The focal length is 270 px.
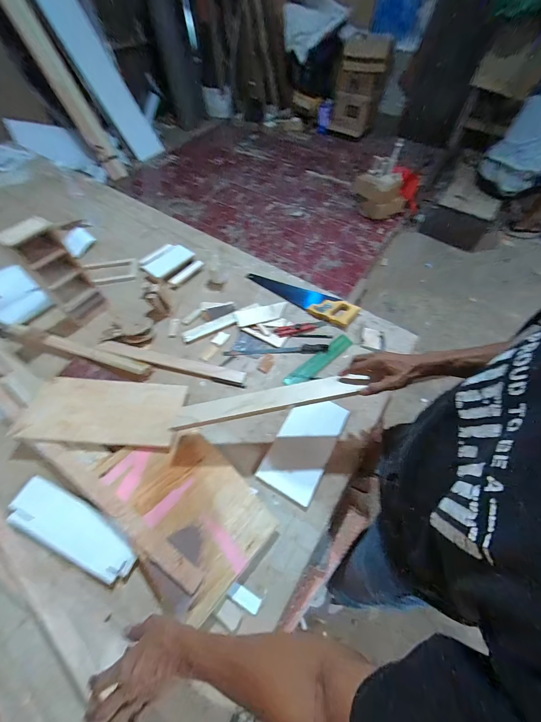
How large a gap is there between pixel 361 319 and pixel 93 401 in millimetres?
791

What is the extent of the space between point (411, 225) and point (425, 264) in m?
0.385

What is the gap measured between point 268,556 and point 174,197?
2.735m

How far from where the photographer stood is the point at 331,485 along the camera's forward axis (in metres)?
0.624

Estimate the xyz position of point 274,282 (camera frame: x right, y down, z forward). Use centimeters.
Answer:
(1.5, -29.0, 96.4)

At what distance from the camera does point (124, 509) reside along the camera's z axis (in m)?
0.562

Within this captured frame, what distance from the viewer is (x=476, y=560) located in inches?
8.49

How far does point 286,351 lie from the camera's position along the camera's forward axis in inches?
31.43

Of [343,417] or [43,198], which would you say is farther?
[43,198]

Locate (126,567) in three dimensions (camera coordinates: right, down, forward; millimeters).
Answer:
(-275, 392, 545)

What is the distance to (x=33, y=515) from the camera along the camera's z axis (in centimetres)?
58.7

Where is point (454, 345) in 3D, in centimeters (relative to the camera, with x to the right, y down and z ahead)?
(116.8, -11.0, 166.5)

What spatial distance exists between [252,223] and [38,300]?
5.429 feet

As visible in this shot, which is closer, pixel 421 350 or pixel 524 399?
pixel 524 399

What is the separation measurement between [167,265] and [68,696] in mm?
1031

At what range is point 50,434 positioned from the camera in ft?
2.095

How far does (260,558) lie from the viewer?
0.545m

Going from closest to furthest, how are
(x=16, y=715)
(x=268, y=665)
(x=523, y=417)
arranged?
(x=523, y=417), (x=268, y=665), (x=16, y=715)

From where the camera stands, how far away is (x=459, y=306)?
1.720 metres

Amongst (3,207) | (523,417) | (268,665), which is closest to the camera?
(523,417)

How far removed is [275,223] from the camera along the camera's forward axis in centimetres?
210.3

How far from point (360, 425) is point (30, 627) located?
0.752 m
